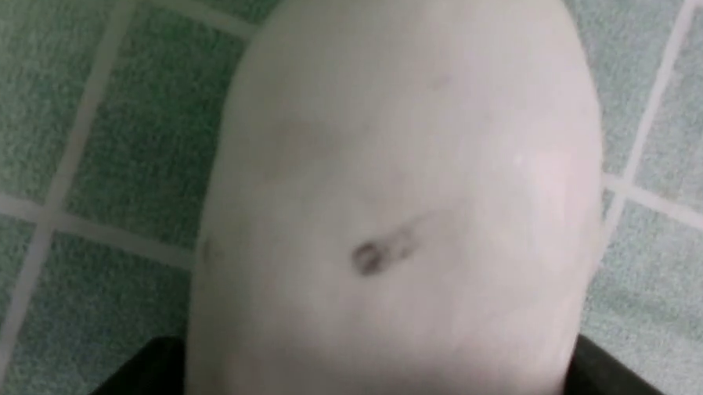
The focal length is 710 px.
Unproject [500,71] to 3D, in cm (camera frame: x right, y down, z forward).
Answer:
(1.7, -1.5, 8.3)

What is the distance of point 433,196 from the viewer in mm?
80

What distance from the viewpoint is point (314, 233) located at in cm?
8.0

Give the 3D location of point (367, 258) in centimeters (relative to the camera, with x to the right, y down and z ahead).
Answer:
(0.2, 0.7, 8.0)

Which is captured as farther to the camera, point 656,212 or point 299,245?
point 656,212

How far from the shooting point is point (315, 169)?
0.263 feet

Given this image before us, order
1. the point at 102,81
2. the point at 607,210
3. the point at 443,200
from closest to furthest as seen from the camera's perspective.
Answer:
the point at 443,200 → the point at 102,81 → the point at 607,210

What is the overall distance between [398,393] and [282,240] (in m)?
0.022

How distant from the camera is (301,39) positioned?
0.282 ft

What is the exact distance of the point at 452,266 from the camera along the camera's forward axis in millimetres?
80

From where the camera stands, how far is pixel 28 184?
115 mm

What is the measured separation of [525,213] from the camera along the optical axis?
0.082m

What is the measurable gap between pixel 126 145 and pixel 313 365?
2.23 inches

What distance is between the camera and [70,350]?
0.120 meters

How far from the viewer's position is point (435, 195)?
0.080m

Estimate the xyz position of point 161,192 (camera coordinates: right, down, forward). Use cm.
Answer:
(-3.2, -0.1, 12.0)

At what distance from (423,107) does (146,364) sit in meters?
0.056

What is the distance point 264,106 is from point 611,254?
3.58 inches

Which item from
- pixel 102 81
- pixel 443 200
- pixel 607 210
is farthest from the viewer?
pixel 607 210

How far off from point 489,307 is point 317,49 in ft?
0.119

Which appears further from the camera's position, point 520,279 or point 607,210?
point 607,210

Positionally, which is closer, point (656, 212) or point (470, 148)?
point (470, 148)
